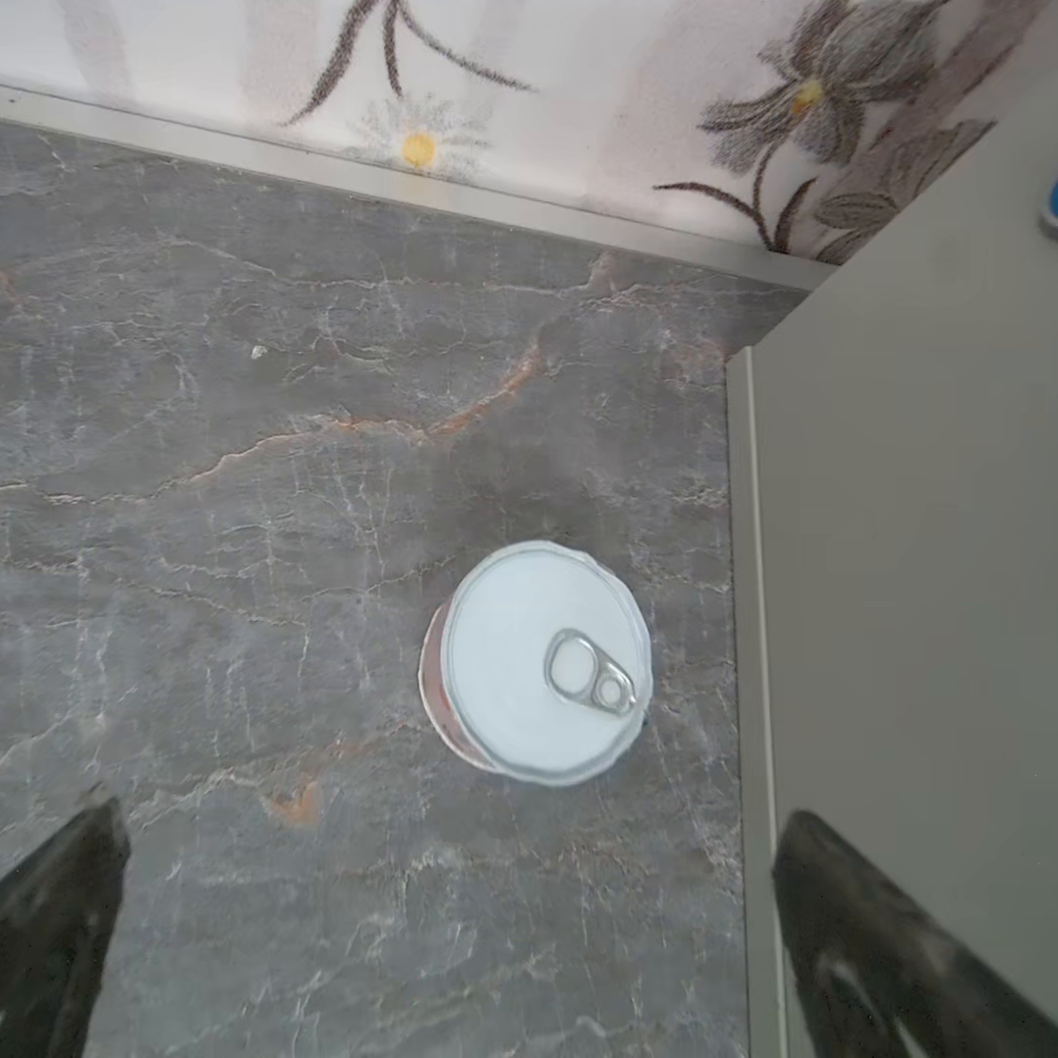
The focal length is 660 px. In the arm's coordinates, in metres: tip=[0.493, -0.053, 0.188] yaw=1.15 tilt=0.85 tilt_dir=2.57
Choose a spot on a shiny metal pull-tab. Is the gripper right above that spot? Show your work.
Shiny metal pull-tab: pixel (610, 696)
Spot straight below the gripper: (363, 776)
Gap right in the image ≈ 0.079 m
Gap up in the image ≈ 0.025 m
Image right, in the arm's axes = (cos(yaw), sin(yaw)) = (cos(1.15), sin(1.15)) = (0.408, 0.913)
Image up, in the arm's axes = (-sin(yaw), cos(yaw)) = (-0.913, 0.408)
Move = gap right * image right + gap up * image up = 0.079 * (0.408, 0.913) + 0.025 * (-0.913, 0.408) = (0.009, 0.082) m
Target = tip + move = (0.493, -0.053) + (0.009, 0.082) = (0.502, 0.029) m
Length of the move = sqrt(0.009^2 + 0.082^2) = 0.082 m
Lined up (within 0.02 m)? 0.082 >= 0.02, so no
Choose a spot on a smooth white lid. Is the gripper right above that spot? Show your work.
Smooth white lid: pixel (537, 588)
Spot straight below the gripper: (363, 776)
Gap right in the image ≈ 0.055 m
Gap up in the image ≈ 0.059 m
Image right, in the arm's axes = (cos(yaw), sin(yaw)) = (cos(1.15), sin(1.15)) = (0.408, 0.913)
Image up, in the arm's axes = (-sin(yaw), cos(yaw)) = (-0.913, 0.408)
Move = gap right * image right + gap up * image up = 0.055 * (0.408, 0.913) + 0.059 * (-0.913, 0.408) = (-0.031, 0.074) m
Target = tip + move = (0.493, -0.053) + (-0.031, 0.074) = (0.462, 0.021) m
Length of the move = sqrt((-0.031)^2 + 0.074^2) = 0.080 m
Lined up (within 0.02 m)? 0.080 >= 0.02, so no
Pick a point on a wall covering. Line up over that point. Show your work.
Wall covering: pixel (714, 57)
Spot straight below the gripper: (363, 776)
Gap right in the image ≈ 0.151 m
Gap up in the image ≈ 0.295 m
Image right, in the arm's axes = (cos(yaw), sin(yaw)) = (cos(1.15), sin(1.15)) = (0.408, 0.913)
Image up, in the arm's axes = (-sin(yaw), cos(yaw)) = (-0.913, 0.408)
Move = gap right * image right + gap up * image up = 0.151 * (0.408, 0.913) + 0.295 * (-0.913, 0.408) = (-0.208, 0.258) m
Target = tip + move = (0.493, -0.053) + (-0.208, 0.258) = (0.285, 0.205) m
Length of the move = sqrt((-0.208)^2 + 0.258^2) = 0.331 m
Lined up before moving (within 0.02 m)? 0.331 >= 0.02, so no
